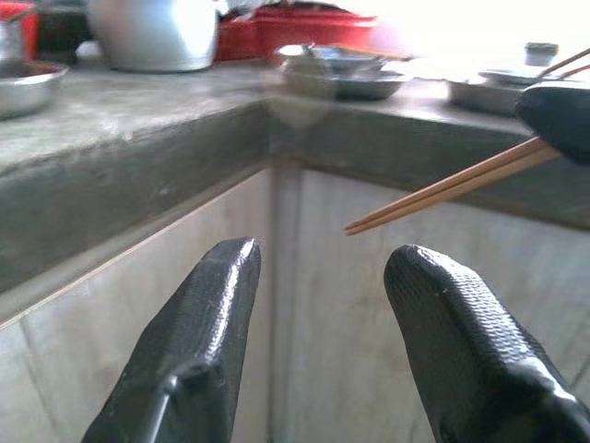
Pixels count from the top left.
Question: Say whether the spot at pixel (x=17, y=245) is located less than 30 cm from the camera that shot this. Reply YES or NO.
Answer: YES

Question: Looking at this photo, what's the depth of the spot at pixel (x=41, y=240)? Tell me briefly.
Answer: Somewhere near 24.2 cm.

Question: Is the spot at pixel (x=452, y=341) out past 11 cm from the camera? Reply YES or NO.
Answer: NO

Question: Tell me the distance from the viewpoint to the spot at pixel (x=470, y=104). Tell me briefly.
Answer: I'd say 44.8 cm.

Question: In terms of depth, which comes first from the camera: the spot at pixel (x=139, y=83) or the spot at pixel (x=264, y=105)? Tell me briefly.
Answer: Pretty sure it's the spot at pixel (x=264, y=105).

